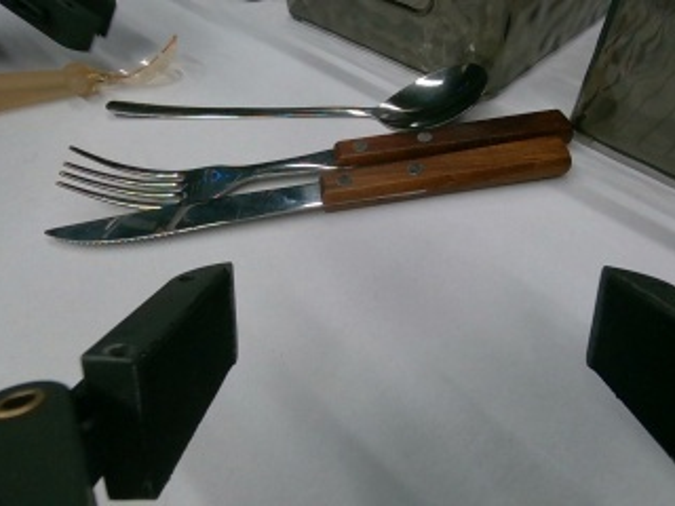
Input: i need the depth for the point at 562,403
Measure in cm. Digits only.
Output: 12.3
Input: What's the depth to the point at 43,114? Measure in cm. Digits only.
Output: 24.1
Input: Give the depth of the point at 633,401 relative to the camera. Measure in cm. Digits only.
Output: 7.8
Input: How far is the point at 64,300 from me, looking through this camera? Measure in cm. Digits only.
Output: 16.5
